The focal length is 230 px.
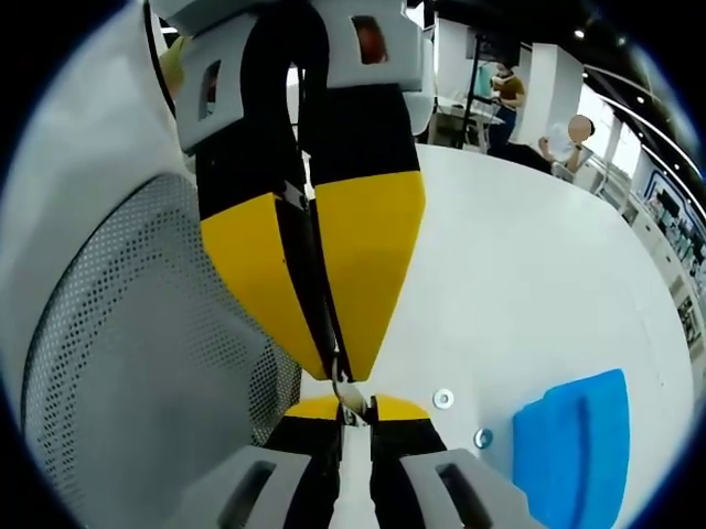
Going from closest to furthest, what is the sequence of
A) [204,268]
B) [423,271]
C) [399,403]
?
[399,403]
[204,268]
[423,271]

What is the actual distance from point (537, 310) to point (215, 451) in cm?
30.8

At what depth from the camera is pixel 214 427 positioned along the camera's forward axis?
0.107 metres

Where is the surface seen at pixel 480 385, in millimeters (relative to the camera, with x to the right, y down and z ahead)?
(98, 80, 152)

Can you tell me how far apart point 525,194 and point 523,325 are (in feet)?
1.110

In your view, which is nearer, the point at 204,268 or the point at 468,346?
the point at 204,268

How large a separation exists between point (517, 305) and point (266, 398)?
0.806 ft

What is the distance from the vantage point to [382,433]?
68mm

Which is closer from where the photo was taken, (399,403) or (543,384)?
(399,403)

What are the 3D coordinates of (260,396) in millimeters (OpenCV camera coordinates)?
(-70, 83, 148)

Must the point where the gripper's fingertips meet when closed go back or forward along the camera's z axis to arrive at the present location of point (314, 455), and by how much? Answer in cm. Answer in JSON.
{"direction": "back", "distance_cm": 7.2}

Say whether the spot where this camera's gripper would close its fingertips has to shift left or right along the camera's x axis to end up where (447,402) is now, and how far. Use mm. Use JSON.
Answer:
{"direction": "right", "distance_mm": 63}

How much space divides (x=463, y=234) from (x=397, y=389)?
0.671ft

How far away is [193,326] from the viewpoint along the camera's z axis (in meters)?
0.115

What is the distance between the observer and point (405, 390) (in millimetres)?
154

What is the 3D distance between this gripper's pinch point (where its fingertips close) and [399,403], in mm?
39

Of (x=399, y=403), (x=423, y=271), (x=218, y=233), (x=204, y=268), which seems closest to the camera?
(x=218, y=233)

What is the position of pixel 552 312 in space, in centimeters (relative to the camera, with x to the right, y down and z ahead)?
(21.8, 3.2, 18.9)

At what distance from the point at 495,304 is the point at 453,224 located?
0.125 meters

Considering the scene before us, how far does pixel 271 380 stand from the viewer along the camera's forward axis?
16.0cm

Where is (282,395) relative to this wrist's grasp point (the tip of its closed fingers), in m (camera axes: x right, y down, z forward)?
(-0.061, 0.027, 0.038)

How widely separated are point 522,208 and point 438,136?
2371mm

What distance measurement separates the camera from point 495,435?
124 mm

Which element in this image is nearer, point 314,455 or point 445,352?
point 314,455

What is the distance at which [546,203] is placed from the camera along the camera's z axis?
0.347 metres

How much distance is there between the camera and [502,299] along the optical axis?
7.96 inches

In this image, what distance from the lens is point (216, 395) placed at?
0.117 m
